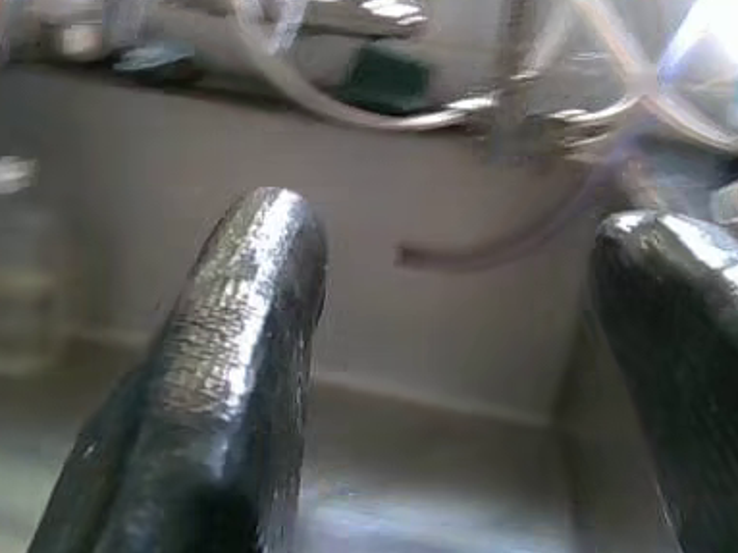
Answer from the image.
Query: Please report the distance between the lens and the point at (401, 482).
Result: Measured from the camera, the point at (401, 482) is 21.8 inches away.
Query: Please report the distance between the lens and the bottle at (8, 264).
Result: Measured from the camera, the bottle at (8, 264) is 22.0 inches away.
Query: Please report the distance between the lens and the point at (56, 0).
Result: Measured from the camera, the point at (56, 0) is 23.1 inches away.
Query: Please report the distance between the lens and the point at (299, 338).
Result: Measured from the camera, the point at (299, 338) is 3.0 inches away.
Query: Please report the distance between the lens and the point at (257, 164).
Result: Measured from the camera, the point at (257, 164) is 22.9 inches away.
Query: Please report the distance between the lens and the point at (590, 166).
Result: Measured from the camera, the point at (590, 166) is 21.1 inches away.
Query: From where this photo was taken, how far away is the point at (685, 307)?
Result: By my estimate, the point at (685, 307) is 3.0 inches from the camera.
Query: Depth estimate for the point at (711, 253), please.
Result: The point at (711, 253) lies at roughly 3.1 inches from the camera.
